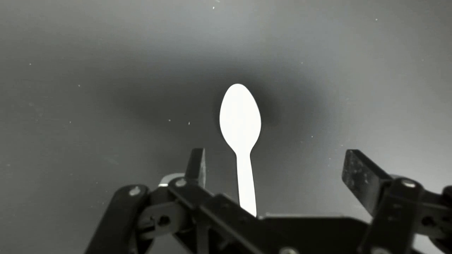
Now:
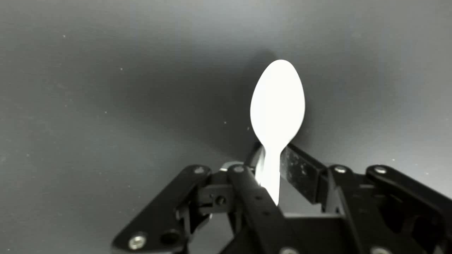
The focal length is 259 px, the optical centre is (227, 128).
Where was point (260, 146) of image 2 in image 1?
moved
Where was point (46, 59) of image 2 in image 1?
[17, 83]
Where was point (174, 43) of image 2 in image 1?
[119, 60]
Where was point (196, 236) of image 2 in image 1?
on the gripper
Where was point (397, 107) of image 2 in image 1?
[305, 93]
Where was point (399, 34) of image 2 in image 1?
[295, 36]
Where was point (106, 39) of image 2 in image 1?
[64, 63]
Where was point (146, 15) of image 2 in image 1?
[93, 41]
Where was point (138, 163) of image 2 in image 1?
[102, 162]
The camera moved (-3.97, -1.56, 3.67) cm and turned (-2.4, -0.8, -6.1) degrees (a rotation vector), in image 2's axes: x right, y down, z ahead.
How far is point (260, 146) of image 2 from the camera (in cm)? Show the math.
Same point in image 1: it moved, so can't triangulate
Depth by eye ~ 16.1 cm
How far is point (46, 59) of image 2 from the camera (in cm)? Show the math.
Same point in image 1: (17, 83)
Lens distortion: small
With the camera's turn undone = (17, 83) rotated by (2.4, 0.8, 6.1) degrees = (27, 50)
Disparity in x = 27 - 46 = -19 px
Pixels from centre = 27 - 227 = -200 px
Depth = (focal length * move right - pixels from centre * move ahead) / disparity = (259 * (-3.97) - (-200) * 3.67) / (-19) = (-1028.23 - (-734)) / (-19) = -294.23 / (-19) = 15.5 cm
